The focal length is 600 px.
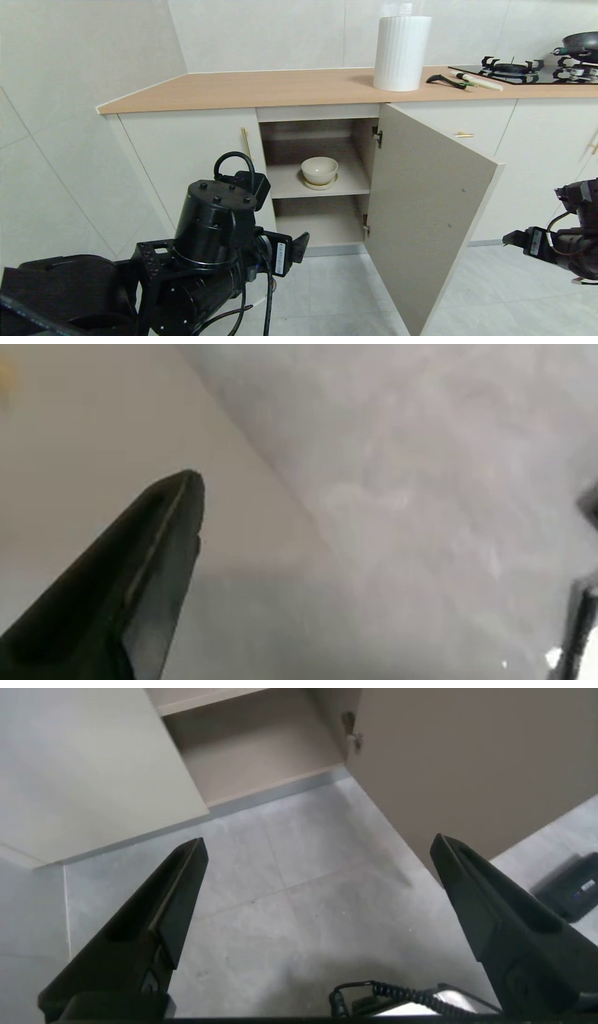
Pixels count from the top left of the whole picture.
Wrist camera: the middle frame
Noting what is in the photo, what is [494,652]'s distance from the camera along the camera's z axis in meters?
0.678

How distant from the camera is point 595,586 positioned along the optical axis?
0.641 m

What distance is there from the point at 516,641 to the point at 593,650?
0.286ft

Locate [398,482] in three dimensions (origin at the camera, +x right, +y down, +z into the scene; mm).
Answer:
(123, -37, 725)

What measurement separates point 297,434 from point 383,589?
0.735ft

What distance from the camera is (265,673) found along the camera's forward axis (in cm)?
73.5

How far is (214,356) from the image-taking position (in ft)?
2.597

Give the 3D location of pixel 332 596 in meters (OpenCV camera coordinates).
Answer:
(0.042, 0.102, 0.721)

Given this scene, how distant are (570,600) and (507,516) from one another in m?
0.122

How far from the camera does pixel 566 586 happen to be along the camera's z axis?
2.162ft

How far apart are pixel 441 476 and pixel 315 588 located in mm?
204

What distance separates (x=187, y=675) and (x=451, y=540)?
0.360m

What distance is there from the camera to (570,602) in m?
0.654

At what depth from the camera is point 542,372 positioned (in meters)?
0.705

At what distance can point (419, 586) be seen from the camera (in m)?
0.699

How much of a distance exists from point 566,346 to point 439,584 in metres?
0.336

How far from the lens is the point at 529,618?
67.0cm

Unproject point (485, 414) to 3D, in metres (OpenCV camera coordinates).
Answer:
(0.233, -0.122, 0.717)
